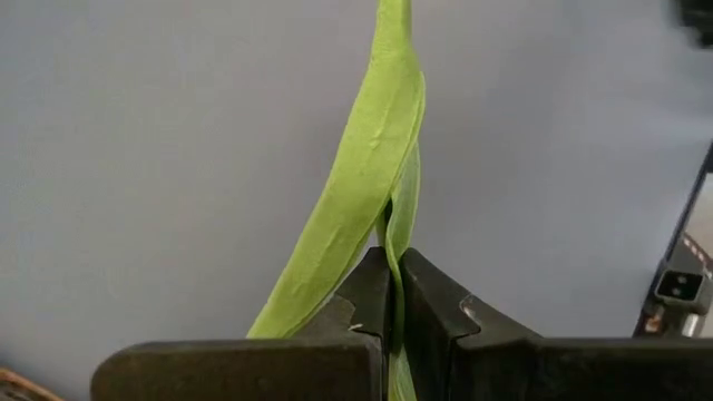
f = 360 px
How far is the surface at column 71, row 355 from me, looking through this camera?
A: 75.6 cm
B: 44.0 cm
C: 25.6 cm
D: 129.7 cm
C
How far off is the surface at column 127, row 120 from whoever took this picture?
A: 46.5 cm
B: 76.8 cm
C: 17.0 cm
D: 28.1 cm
D
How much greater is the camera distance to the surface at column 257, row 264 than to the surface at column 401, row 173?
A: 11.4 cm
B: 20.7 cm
B
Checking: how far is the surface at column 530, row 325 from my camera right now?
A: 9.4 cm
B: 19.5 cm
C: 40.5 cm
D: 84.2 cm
C
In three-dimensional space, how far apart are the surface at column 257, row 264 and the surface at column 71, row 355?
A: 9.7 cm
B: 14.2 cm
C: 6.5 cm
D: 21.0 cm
B
